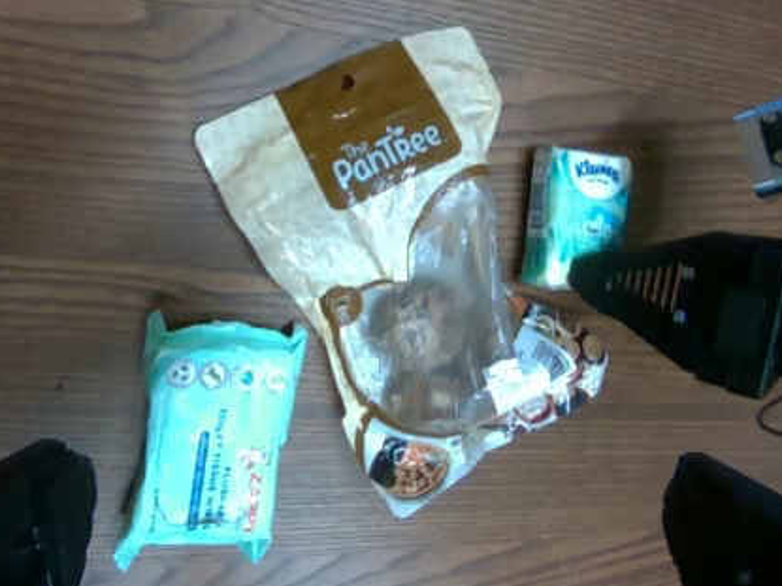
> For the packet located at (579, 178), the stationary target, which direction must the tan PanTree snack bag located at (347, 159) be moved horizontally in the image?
Right.
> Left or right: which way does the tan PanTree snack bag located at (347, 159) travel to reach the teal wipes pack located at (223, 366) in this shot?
Left.
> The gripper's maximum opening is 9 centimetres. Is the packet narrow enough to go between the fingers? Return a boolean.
True
